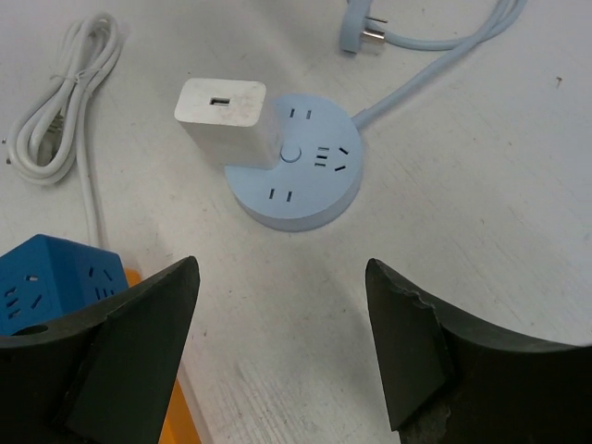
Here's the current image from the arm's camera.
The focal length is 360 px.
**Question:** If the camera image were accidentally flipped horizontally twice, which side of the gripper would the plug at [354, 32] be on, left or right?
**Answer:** right

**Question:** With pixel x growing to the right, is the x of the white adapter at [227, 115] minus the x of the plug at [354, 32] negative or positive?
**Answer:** negative

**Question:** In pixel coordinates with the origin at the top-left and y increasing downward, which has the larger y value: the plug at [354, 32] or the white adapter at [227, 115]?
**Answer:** the white adapter

